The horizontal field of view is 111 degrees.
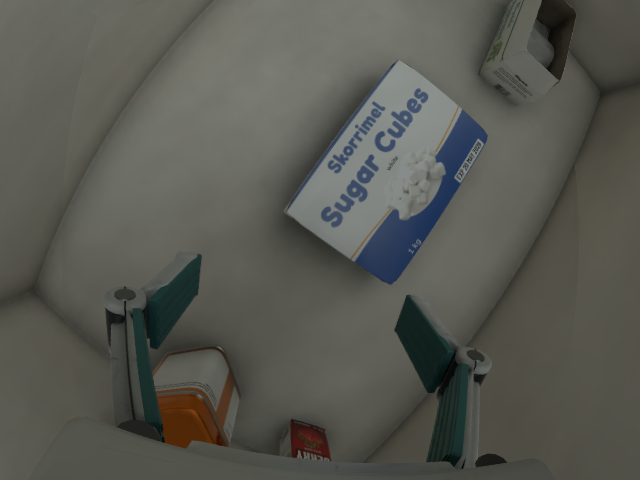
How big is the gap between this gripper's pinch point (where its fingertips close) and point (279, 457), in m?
0.118

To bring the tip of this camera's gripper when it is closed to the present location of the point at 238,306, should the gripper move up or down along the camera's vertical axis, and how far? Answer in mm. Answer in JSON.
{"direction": "down", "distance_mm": 32}

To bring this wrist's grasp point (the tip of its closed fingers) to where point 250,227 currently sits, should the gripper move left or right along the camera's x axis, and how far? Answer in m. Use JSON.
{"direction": "left", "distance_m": 0.057}

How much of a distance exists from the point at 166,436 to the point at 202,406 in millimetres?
42

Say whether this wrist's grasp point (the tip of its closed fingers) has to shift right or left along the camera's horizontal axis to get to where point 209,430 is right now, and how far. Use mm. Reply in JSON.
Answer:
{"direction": "left", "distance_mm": 73}

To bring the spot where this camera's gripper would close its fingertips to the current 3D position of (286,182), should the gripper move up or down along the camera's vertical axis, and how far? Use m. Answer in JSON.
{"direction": "up", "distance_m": 0.087}

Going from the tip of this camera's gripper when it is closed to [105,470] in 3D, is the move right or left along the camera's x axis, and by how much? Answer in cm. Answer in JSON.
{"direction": "left", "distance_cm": 2.2}

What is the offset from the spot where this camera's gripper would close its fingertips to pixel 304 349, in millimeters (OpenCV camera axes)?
(-7, 79, 156)

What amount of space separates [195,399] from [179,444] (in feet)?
0.141

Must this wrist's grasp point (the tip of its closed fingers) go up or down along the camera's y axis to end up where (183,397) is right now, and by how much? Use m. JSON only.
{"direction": "down", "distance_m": 0.085}

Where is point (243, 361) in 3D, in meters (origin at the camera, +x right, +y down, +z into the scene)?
(-0.080, 0.126, 0.321)

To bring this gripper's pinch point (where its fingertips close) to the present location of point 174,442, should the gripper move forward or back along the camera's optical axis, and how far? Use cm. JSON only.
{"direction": "forward", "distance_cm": 3.5}

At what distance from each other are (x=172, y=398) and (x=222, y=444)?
0.182 feet

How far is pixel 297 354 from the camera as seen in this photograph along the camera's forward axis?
32.5 centimetres

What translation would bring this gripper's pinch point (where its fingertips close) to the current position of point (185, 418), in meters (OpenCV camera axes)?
(-0.089, 0.097, 0.034)

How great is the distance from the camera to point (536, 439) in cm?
18.8

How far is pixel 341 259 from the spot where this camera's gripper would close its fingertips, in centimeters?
15.3

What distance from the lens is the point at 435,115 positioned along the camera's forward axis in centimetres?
25.8

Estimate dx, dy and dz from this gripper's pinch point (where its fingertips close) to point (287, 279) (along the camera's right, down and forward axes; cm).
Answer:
(-2.2, 0.5, 14.7)

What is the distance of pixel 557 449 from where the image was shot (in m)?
0.165
